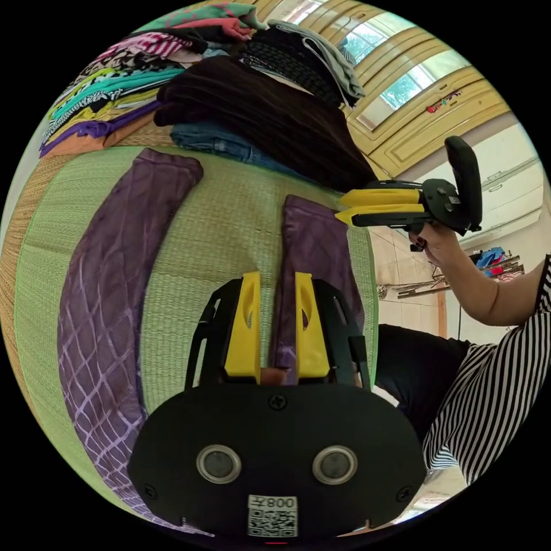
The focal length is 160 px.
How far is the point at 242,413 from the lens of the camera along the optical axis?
0.043 metres

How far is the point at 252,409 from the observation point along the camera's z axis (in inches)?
1.75
